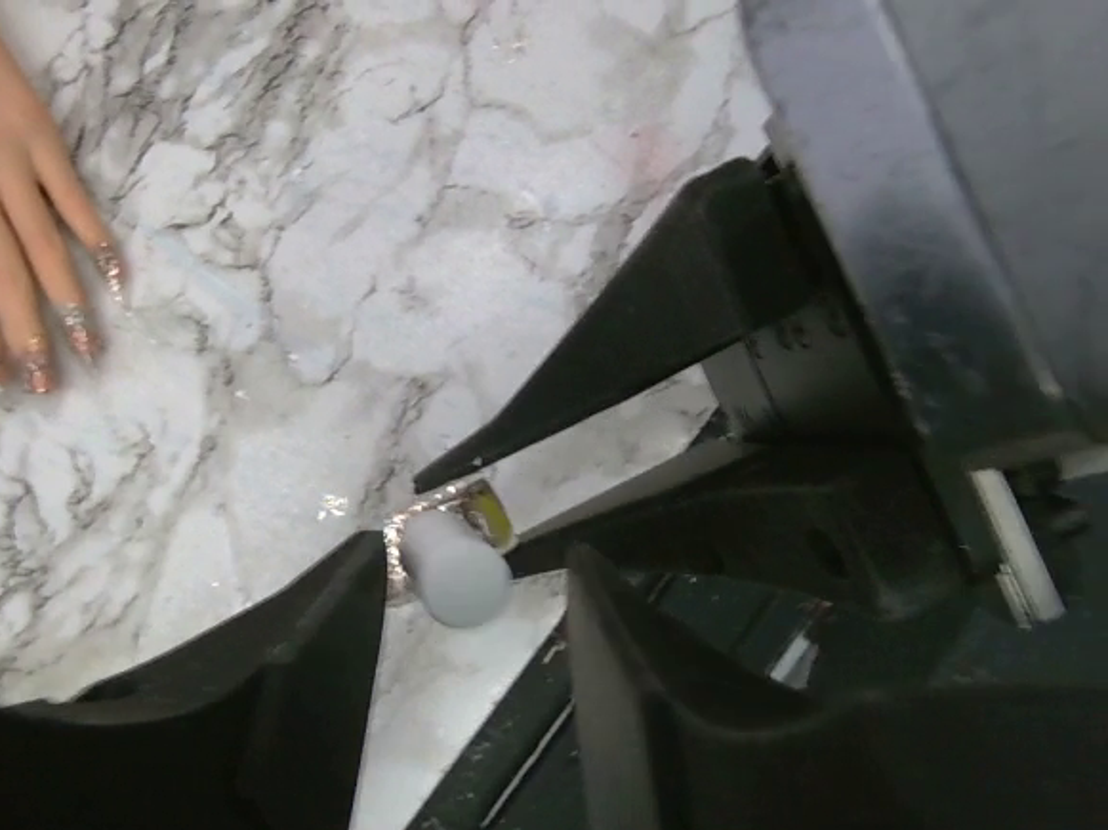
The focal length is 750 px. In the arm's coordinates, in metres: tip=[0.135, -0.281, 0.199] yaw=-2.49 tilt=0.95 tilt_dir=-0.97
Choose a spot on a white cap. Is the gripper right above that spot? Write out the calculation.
White cap: at (462, 577)
Spot straight below the gripper: (461, 541)
Offset right in the image ≈ -0.001 m
Offset up in the image ≈ -0.003 m
Image right, in the arm's axes = (cos(yaw), sin(yaw)) = (cos(-2.49), sin(-2.49)) = (-0.795, -0.606)
Image up, in the arm's axes = (-sin(yaw), cos(yaw)) = (0.606, -0.795)
Move = offset right × image right + offset up × image up = -0.001 × (-0.795, -0.606) + (-0.003) × (0.606, -0.795) = (-0.001, 0.003) m
New position = tip + move = (0.135, -0.281) + (-0.001, 0.003) = (0.134, -0.278) m
Distance to move = √((-0.001)² + 0.003²) = 0.003 m
Lined up (within 0.02 m)? 0.003 < 0.02, so yes
